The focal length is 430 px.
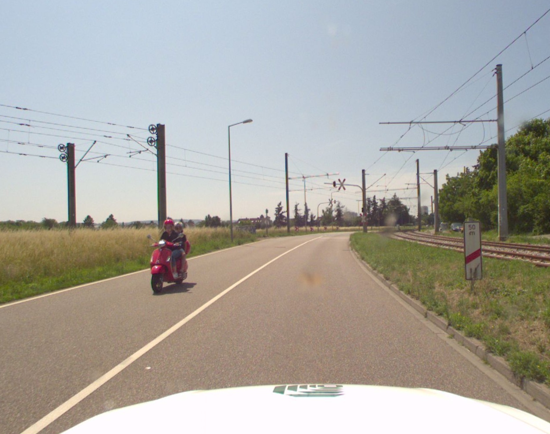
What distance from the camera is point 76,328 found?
6548mm

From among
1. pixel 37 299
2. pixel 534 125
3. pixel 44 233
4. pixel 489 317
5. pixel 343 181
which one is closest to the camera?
pixel 489 317

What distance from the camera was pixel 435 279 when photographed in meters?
8.63

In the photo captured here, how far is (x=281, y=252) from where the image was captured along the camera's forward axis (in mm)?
21624

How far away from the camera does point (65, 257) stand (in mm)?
13839

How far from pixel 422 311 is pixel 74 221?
95.5 feet

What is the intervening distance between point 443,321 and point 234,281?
250 inches

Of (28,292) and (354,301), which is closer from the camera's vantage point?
(354,301)

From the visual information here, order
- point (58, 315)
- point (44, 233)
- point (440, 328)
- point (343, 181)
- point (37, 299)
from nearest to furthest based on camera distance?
1. point (440, 328)
2. point (58, 315)
3. point (37, 299)
4. point (44, 233)
5. point (343, 181)

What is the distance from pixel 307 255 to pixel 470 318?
14183 mm

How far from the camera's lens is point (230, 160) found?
30663mm

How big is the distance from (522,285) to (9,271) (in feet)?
39.0

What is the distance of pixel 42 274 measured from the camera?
41.4 ft

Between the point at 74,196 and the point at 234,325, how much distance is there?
28305 mm

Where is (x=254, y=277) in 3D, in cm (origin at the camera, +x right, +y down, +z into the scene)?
(-55, 169, 1203)

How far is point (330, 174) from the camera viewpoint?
52989mm

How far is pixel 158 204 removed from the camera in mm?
25927

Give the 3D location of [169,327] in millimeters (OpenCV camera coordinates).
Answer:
(-1551, 1617, 6443)

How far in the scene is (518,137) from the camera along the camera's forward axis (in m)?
46.8

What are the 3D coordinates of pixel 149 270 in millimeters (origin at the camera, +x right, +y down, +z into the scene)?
(-4109, 1752, 14424)

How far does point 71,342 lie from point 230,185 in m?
24.9
